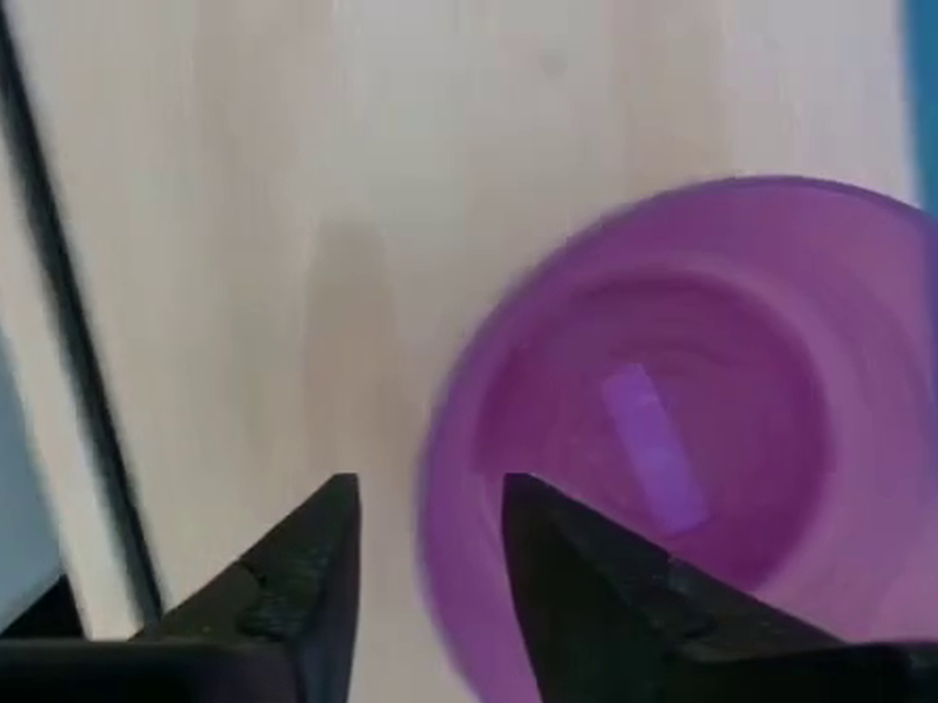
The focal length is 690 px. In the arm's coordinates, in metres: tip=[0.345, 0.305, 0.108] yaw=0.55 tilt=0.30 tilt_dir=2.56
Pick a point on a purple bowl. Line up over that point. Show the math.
Purple bowl: at (698, 372)
Where the gripper would land: (444, 442)
Error right in the image ~ 0.061 m
Error up in the image ~ 0.018 m
Image right, in the arm's axes = (cos(yaw), sin(yaw)) = (cos(0.55), sin(0.55)) = (0.853, 0.523)
Image up, in the arm's axes = (-sin(yaw), cos(yaw)) = (-0.523, 0.853)
Move = error right * image right + error up * image up = 0.061 * (0.853, 0.523) + 0.018 * (-0.523, 0.853) = (0.043, 0.047) m
Target = tip + move = (0.345, 0.305) + (0.043, 0.047) = (0.388, 0.352) m
Distance to move = sqrt(0.043**2 + 0.047**2) = 0.064 m
Lined up before moving (within 0.02 m)? 0.064 >= 0.02, so no
